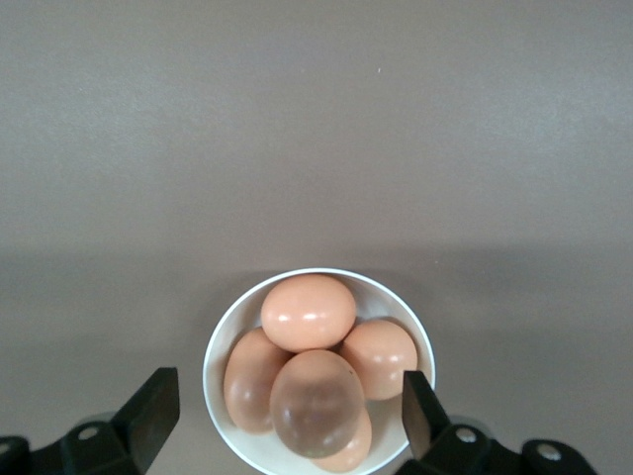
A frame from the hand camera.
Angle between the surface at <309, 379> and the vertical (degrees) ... 33
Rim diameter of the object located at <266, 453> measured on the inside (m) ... 0.115
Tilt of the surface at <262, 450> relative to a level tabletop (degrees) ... 42
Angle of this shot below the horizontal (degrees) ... 83
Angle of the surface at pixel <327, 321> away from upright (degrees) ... 67
